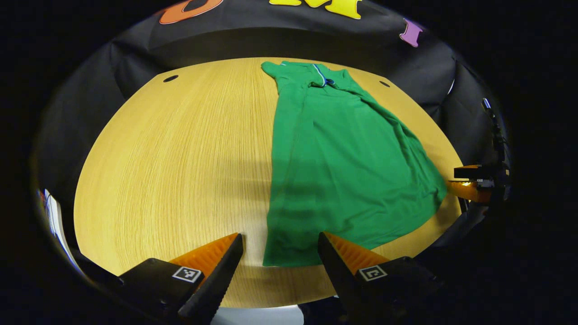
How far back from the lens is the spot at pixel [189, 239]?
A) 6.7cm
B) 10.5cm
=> B)
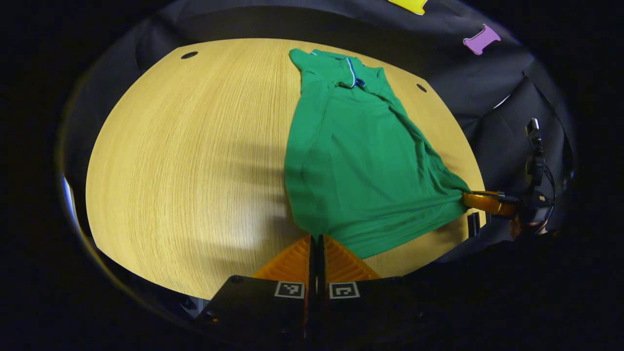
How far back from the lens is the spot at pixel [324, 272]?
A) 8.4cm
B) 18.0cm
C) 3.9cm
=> A)
